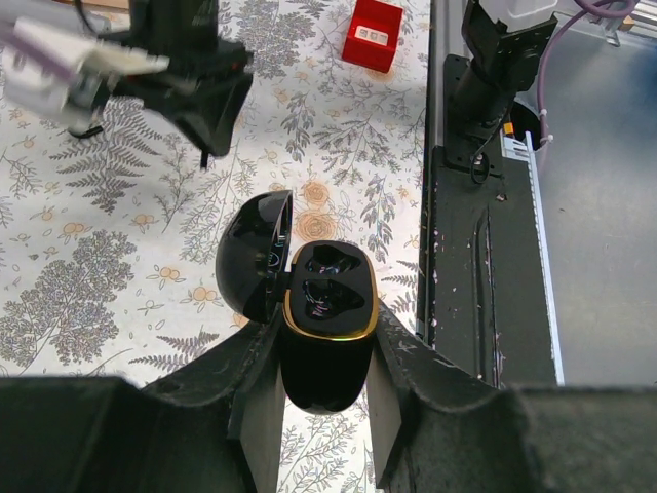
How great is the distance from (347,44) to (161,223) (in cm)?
32.5

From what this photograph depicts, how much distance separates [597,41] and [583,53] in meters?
0.056

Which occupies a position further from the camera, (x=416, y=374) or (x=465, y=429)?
(x=416, y=374)

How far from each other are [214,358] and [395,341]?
4.0cm

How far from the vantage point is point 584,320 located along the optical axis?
17.31 inches

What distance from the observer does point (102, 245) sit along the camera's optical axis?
1.285 ft

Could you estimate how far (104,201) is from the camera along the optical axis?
0.413 metres

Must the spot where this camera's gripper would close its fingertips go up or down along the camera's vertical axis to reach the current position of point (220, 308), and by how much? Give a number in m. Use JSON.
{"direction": "down", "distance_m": 0.034}

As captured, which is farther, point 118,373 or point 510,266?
point 510,266

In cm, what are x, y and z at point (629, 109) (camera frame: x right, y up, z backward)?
(43.5, 19.8, -62.9)

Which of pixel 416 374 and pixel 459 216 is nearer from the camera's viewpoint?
pixel 416 374

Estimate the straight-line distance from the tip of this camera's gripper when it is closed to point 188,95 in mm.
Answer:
199

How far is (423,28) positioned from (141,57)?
0.495 metres

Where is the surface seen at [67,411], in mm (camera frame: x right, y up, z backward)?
(-19, -12, -32)

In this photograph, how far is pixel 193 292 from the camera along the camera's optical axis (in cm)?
38.6

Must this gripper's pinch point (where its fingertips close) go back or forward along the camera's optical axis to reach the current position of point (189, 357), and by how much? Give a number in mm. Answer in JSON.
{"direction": "forward", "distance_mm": 210}

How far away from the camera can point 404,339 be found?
10.3cm

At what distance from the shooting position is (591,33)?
713mm

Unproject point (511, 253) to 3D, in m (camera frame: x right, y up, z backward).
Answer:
(0.194, -0.007, -0.464)

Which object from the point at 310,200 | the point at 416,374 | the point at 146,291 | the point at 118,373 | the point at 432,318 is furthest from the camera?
the point at 310,200

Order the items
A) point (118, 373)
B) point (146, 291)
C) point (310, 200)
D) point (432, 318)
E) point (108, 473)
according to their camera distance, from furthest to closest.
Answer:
point (310, 200) → point (432, 318) → point (146, 291) → point (118, 373) → point (108, 473)

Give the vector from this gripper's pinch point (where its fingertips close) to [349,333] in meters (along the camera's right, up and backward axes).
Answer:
(0.006, 0.001, 0.049)

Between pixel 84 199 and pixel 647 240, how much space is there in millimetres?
610

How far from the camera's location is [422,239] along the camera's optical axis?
459 millimetres

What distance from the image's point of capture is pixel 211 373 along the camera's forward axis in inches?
3.20

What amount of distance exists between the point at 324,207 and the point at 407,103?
20.0 cm

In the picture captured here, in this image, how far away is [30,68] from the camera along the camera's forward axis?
0.231 m
